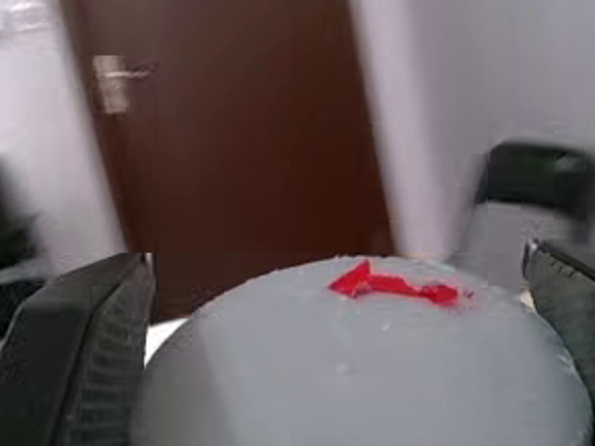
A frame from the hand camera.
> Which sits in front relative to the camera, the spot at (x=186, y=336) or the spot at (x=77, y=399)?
the spot at (x=77, y=399)
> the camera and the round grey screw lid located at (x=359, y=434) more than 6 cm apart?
yep
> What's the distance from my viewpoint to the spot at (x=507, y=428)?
approx. 7.9 cm
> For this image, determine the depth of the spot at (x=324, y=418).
approx. 8.2 cm
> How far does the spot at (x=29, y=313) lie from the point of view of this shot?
approx. 7.7 cm
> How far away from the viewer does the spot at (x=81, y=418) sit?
approx. 6.9 cm
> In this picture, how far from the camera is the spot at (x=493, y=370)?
approx. 8.5 cm
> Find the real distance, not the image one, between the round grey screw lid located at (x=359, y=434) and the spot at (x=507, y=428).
approx. 1.4 cm
